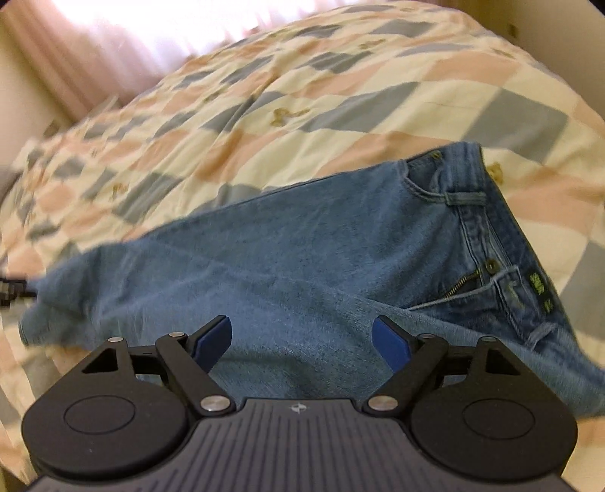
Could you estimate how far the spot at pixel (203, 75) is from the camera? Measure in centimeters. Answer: 73.7 centimeters.
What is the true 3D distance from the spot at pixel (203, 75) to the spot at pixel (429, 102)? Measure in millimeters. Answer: 727 millimeters.
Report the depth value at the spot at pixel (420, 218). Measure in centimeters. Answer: 27.5 centimeters.
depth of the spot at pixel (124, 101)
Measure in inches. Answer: 53.3 inches.
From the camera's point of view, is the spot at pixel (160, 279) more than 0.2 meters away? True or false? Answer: True.
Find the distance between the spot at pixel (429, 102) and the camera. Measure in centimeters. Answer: 35.2 centimeters.
